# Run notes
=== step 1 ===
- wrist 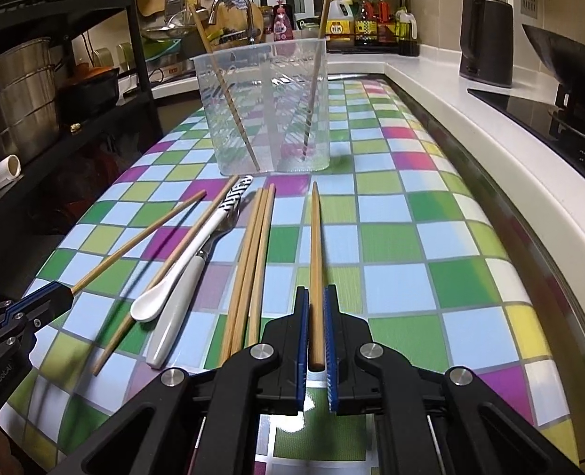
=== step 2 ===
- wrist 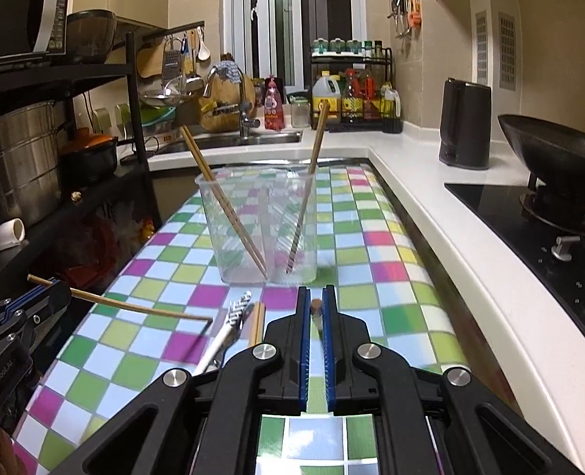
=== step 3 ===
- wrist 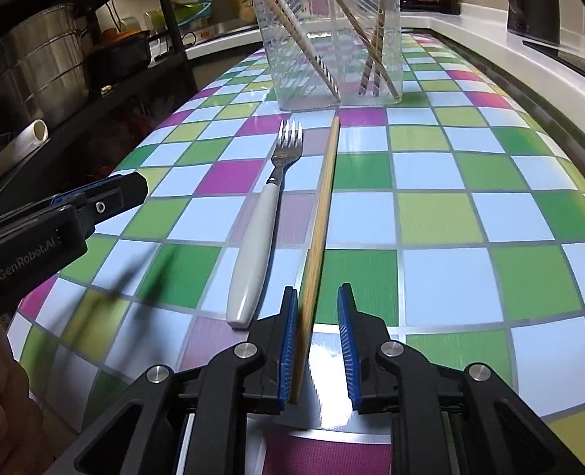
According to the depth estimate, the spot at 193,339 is 133 millimeters from the camera.
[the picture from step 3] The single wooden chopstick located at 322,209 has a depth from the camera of 175 millimeters.
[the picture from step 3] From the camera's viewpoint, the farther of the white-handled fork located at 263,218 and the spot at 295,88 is the spot at 295,88.
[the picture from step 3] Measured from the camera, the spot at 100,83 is 617 millimeters away.
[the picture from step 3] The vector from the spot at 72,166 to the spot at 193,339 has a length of 752 millimeters.
